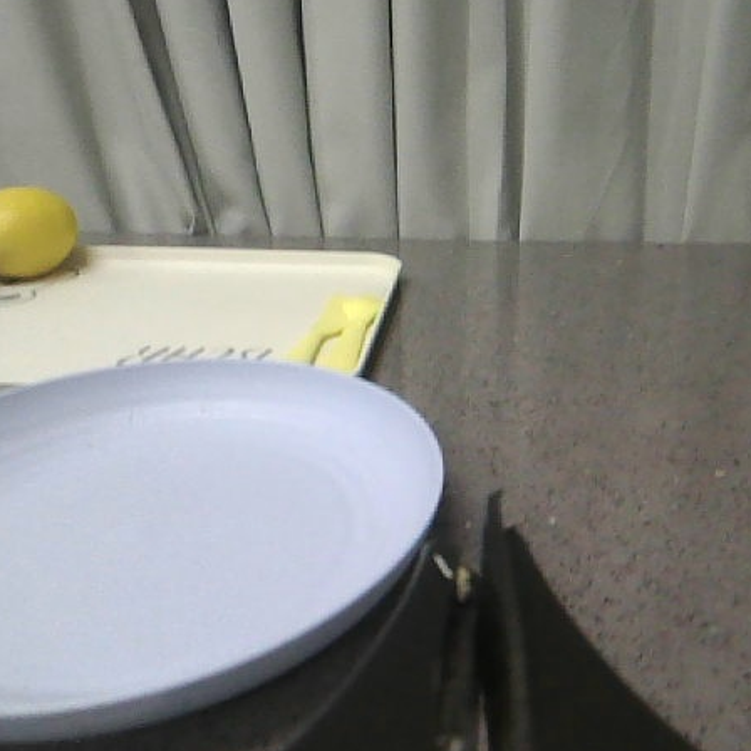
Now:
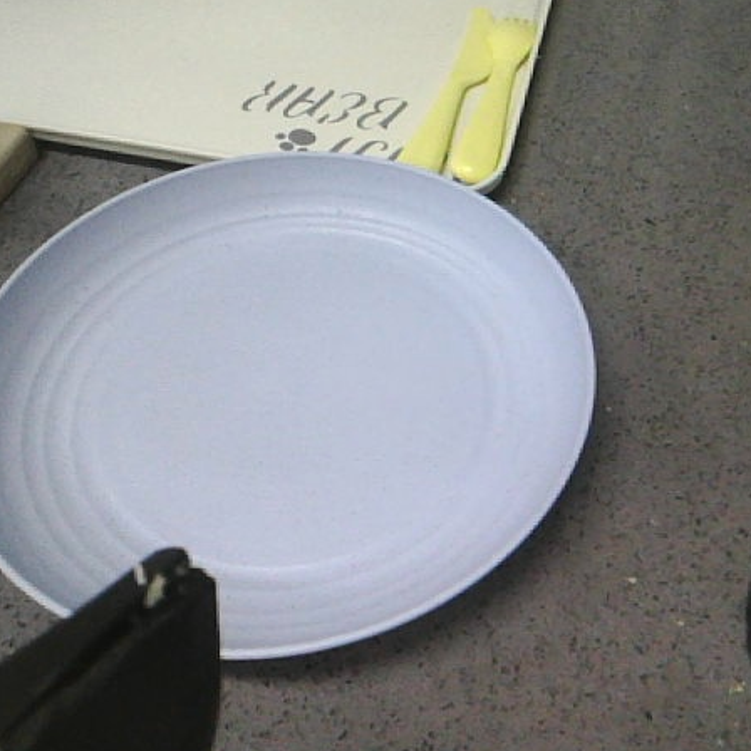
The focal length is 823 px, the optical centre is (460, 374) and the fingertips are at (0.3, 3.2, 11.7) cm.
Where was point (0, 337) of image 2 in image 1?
out of view
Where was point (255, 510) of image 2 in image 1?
[96, 635]
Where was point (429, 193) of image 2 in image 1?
[290, 382]
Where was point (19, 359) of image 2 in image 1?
out of view
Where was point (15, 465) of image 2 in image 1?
out of view
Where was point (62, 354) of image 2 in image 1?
out of view
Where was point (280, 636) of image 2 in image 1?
[93, 724]
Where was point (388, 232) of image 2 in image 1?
[249, 417]
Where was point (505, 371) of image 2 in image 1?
[365, 501]
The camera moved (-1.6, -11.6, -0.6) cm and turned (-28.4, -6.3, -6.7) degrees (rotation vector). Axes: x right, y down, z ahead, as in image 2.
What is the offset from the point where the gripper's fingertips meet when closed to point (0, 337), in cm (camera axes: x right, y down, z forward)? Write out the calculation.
In image 1: out of view, so can't triangulate
Depth ≈ 30.6 cm
Right of the camera ≈ -16.9 cm
Down from the camera ≈ -1.4 cm
Offset = (right, down, depth) - fingertips = (-16.9, -1.4, 30.6) - (0.3, 3.2, 11.7) = (-17.2, -4.6, 18.9) cm
Between the fingers? no
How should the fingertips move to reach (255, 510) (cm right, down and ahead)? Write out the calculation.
In image 1: (96, 635)
Lens distortion: small
With the camera's turn undone = (96, 635) rotated by (28.4, 6.3, 6.7) degrees = (204, 179)
Parallax in y = 179 - 510 = -331 px
Pixels from centre = 179 - 374 = -195 px
Depth = (focal length * move down - pixels from centre * move ahead) / parallax = (823 * (-11.6) - (-195) * (-0.6)) / (-331) = (-9546.8 - 117) / (-331) = -9663.8 / (-331) = 29.2 cm
Right of the camera = (x - centre x) * depth / focal length = (255 - 460) * 29.2 / 823 = -7.3 cm
Down from the camera = (y - centre y) * depth / focal length = (510 - 374) * 29.2 / 823 = 4.8 cm
Offset = (right, down, depth) - fingertips = (-7.3, 4.8, 29.2) - (0.3, 3.2, 11.7) = (-7.6, 1.6, 17.5) cm
Between the fingers? no
